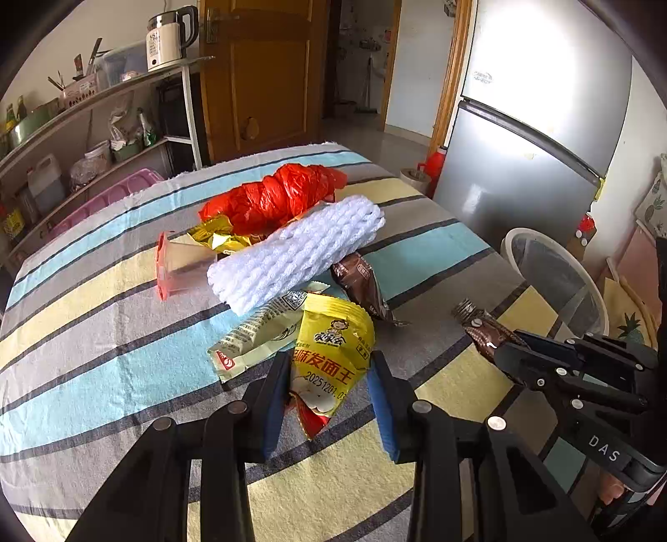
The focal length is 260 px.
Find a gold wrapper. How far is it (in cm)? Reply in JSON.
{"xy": [214, 234], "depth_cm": 15.2}
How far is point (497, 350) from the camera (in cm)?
13.2
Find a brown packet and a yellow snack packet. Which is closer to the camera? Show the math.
Brown packet: pixel (485, 330), depth ≈ 14.3 cm
Yellow snack packet: pixel (337, 334), depth ≈ 11.2 cm
Compare the depths: 11.2 < 14.3
Answer: yellow snack packet
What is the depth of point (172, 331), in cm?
14.3
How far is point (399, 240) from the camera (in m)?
0.213
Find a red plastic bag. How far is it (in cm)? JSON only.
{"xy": [255, 207], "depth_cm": 18.4}
